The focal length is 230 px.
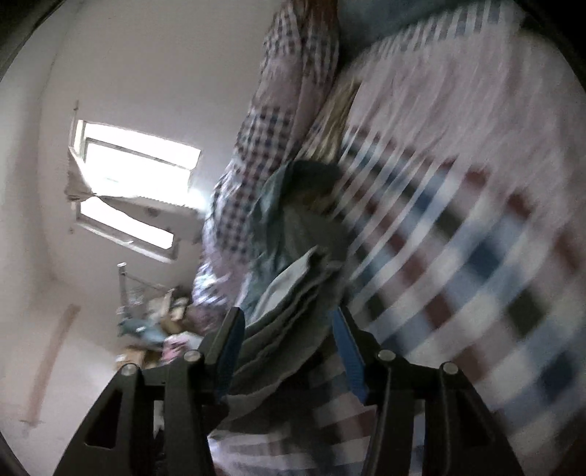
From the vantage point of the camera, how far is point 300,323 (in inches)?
8.99

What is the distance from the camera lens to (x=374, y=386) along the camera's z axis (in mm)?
65

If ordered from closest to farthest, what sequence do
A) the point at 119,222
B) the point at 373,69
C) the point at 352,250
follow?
1. the point at 352,250
2. the point at 373,69
3. the point at 119,222

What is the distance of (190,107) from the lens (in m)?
1.044

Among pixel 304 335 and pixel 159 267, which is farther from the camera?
pixel 159 267

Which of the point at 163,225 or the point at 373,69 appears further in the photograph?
the point at 163,225

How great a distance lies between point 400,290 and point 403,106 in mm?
284

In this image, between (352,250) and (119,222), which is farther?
(119,222)

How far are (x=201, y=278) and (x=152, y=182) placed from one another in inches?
32.88

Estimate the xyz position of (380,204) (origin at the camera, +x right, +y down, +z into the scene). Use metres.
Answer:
(0.116, -0.064, 0.265)

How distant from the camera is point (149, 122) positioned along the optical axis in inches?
41.72

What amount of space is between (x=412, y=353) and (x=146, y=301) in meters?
2.202

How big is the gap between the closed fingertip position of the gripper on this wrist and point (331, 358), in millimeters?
131

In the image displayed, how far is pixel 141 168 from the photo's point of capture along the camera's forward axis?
4.275 ft

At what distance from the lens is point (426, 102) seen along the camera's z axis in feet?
0.695

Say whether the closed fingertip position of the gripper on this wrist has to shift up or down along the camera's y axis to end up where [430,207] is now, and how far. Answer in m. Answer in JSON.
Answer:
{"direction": "up", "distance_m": 0.079}

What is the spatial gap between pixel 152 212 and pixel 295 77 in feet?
4.128

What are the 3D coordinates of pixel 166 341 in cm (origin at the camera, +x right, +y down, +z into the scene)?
(-91.9, 65.3, 143.4)

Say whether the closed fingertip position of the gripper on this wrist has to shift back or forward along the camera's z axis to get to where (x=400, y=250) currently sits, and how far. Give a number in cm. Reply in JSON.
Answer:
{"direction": "forward", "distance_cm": 6.6}

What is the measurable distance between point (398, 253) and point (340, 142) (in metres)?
0.339

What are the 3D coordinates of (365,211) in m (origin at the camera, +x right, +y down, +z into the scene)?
(0.104, -0.059, 0.293)

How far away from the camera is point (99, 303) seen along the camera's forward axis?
1.857 m

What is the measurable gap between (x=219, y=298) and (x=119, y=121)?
4.541 ft

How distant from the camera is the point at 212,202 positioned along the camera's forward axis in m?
1.022

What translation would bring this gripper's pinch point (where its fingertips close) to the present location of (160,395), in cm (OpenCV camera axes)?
(-4.8, 1.5, -6.8)

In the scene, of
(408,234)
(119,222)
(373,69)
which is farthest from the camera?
(119,222)

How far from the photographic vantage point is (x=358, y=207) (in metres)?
0.313
